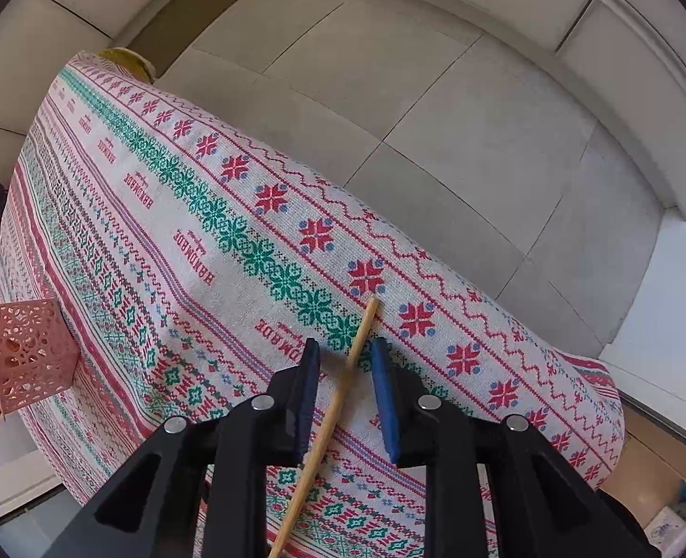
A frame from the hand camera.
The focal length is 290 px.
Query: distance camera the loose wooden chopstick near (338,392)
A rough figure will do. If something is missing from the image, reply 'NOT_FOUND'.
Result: 5 inches
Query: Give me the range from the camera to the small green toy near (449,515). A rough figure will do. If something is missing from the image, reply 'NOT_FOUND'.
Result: NOT_FOUND
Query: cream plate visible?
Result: no
